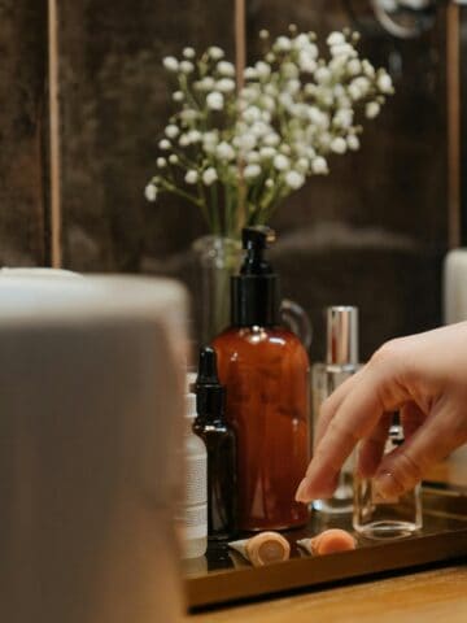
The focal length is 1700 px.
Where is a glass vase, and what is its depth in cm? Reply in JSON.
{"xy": [214, 282], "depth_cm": 114.7}
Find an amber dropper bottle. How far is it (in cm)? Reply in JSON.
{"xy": [217, 448], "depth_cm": 95.1}
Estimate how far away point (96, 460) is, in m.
0.555
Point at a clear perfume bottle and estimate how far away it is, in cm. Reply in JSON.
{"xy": [330, 383], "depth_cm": 107.2}
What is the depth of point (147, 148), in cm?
121.1
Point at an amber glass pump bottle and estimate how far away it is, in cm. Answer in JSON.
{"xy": [265, 393], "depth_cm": 97.6}
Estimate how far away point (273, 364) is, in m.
0.978
